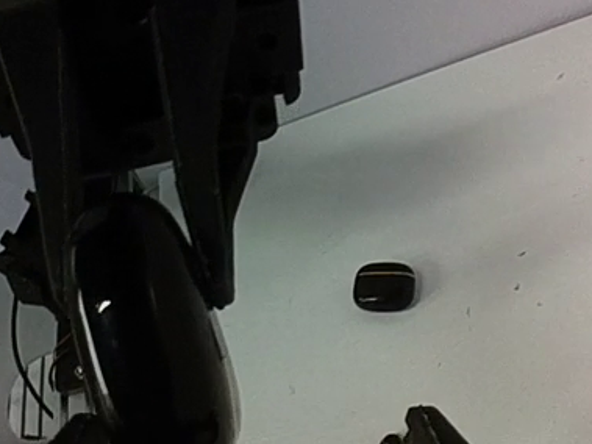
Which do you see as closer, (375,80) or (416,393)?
(416,393)

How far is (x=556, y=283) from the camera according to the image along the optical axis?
0.430 m

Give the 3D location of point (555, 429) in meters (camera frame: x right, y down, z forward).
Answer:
(0.197, 0.160, 0.358)

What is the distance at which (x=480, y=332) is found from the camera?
1.404 ft

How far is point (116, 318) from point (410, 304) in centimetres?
40.5

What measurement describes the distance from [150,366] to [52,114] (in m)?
0.063

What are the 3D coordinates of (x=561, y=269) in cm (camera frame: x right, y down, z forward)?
(23.5, 4.6, 43.7)

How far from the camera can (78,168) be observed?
0.107 metres

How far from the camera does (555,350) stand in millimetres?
396

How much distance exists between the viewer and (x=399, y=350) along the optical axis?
0.439 metres

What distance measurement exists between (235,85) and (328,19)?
454 mm

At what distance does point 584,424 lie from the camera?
1.155 feet

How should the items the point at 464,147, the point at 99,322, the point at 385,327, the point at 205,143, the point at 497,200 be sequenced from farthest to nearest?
the point at 464,147 > the point at 497,200 > the point at 385,327 > the point at 205,143 > the point at 99,322

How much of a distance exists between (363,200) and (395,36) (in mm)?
209

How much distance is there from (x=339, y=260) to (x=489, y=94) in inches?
10.76

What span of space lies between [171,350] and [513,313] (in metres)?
0.404

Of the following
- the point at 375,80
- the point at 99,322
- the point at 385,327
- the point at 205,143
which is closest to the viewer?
the point at 99,322

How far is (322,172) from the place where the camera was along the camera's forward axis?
1.941ft

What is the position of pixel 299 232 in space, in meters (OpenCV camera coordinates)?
(0.003, 0.010, 0.549)

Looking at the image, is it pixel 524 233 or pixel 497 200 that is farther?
pixel 497 200

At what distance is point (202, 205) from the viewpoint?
0.113m

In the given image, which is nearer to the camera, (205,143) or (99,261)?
(99,261)

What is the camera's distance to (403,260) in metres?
0.494
